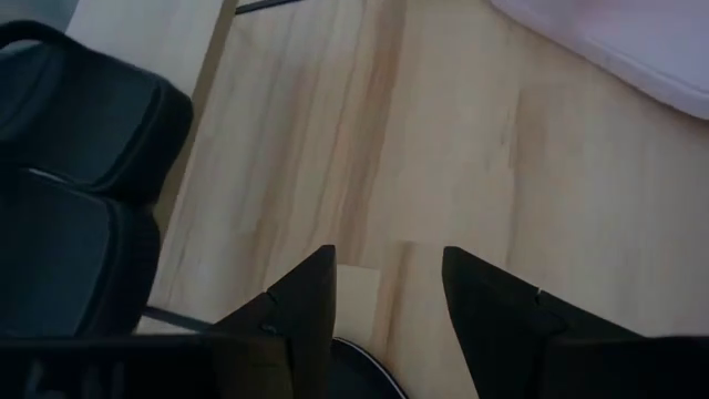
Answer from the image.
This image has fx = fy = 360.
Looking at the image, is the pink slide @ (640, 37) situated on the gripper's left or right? right
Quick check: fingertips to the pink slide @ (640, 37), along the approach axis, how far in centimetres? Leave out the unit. 19.6
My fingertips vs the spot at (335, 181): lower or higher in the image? lower
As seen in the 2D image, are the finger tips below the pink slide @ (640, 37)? yes
